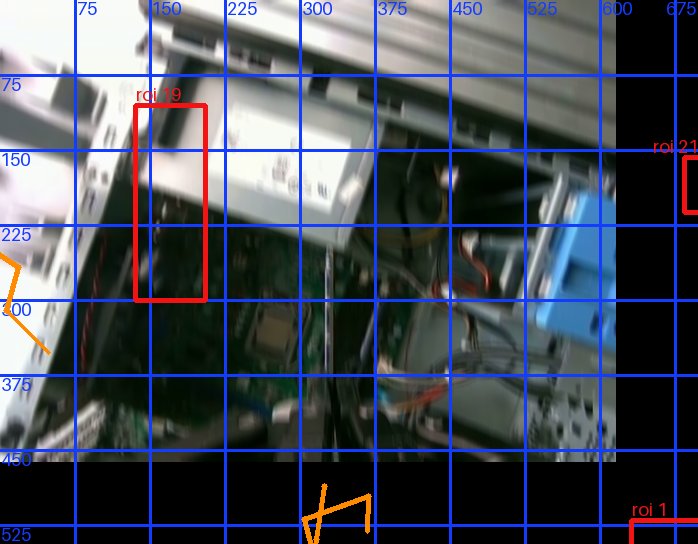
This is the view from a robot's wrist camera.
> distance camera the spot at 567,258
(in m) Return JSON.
{"answer_m": 0.213}
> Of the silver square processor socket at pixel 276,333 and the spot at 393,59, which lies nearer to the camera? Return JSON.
{"answer": "spot at 393,59"}
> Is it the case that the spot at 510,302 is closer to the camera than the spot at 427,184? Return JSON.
{"answer": false}
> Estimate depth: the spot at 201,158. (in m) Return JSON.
{"answer_m": 0.226}
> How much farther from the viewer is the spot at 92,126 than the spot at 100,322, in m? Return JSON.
{"answer_m": 0.153}
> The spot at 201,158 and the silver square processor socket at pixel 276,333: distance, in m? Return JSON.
{"answer_m": 0.196}
